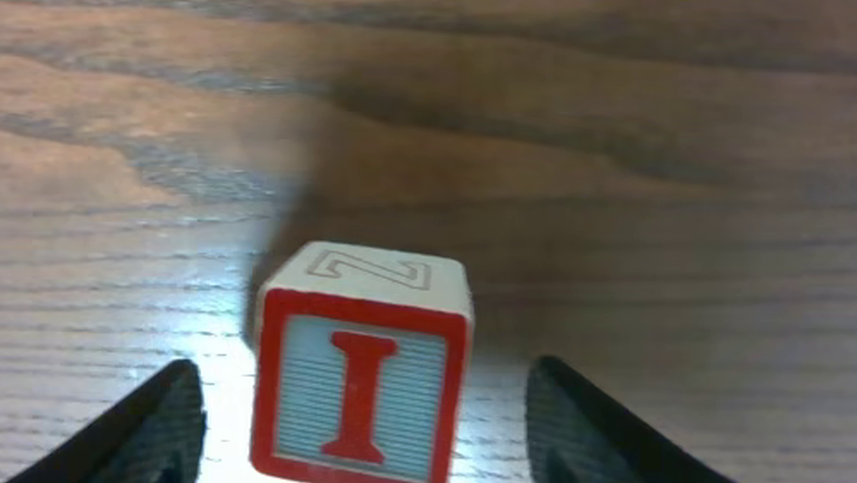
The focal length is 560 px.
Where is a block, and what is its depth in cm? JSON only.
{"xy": [364, 313], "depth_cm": 7.7}
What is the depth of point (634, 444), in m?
0.066
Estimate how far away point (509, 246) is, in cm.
10.3
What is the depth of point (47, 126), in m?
0.112
